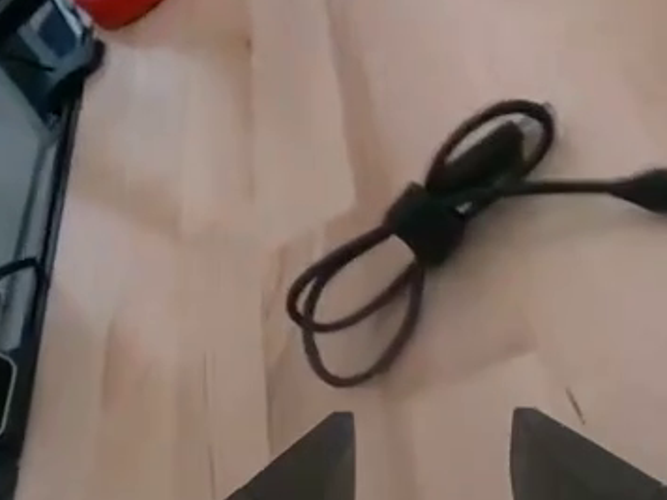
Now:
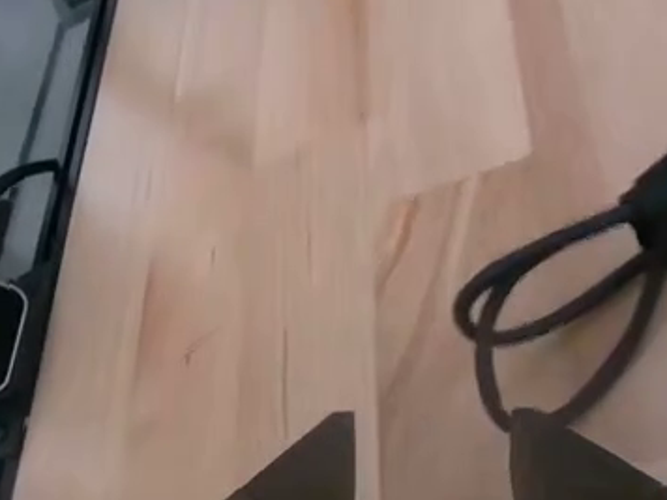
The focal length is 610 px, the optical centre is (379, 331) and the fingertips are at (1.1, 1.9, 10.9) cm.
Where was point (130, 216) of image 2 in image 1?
[94, 292]
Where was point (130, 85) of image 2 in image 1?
[91, 188]
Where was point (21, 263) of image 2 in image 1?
[10, 341]
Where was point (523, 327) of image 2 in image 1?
[347, 318]
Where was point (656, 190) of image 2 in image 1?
[402, 213]
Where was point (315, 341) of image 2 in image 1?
[226, 360]
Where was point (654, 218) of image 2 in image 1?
[403, 229]
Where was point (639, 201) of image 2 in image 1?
[388, 221]
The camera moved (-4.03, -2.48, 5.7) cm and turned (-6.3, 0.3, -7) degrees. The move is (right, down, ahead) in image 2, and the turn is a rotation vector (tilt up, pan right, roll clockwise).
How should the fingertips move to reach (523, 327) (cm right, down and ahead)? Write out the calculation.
Same point in image 1: (347, 318)
Lens distortion: small
Without the rotation = (347, 318) rotated by (6.3, -0.3, 7) degrees = (349, 247)
Disparity in x = 349 − 523 = -174 px
Pixels from centre = 349 − 379 = -30 px
Depth = (focal length × move right − pixels from centre × move ahead) / disparity = (610 × (-4.03) − (-30) × 5.7) / (-174) = (-2458.3 − (-171)) / (-174) = -2287.3 / (-174) = 13.1 cm
Right of the camera = (x − centre x) × depth / focal length = (523 − 379) × 13.1 / 610 = 3.1 cm
Down from the camera = (y − centre y) × depth / focal length = (327 − 331) × 13.1 / 610 = -0.1 cm
Offset = (right, down, depth) − fingertips = (3.1, -0.1, 13.1) − (1.1, 1.9, 10.9) = (2.0, -2.0, 2.2) cm
If I closed now, would that point be between the fingertips? no
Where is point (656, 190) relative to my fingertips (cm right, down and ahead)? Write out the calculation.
Same point in image 1: (402, 213)
Lens distortion: small
Without the rotation = (402, 213) rotated by (6.3, -0.3, 7) degrees = (418, 145)
Disparity in x = 418 − 656 = -238 px
Pixels from centre = 418 − 379 = 39 px
Depth = (focal length × move right − pixels from centre × move ahead) / disparity = (610 × (-4.03) − 39 × 5.7) / (-238) = (-2458.3 − 222.3) / (-238) = -2680.6 / (-238) = 11.3 cm
Right of the camera = (x − centre x) × depth / focal length = (656 − 379) × 11.3 / 610 = 5.1 cm
Down from the camera = (y − centre y) × depth / focal length = (190 − 331) × 11.3 / 610 = -2.6 cm
Offset = (right, down, depth) − fingertips = (5.1, -2.6, 11.3) − (1.1, 1.9, 10.9) = (4.0, -4.5, 0.4) cm
If I closed now, would that point be between the fingertips? no
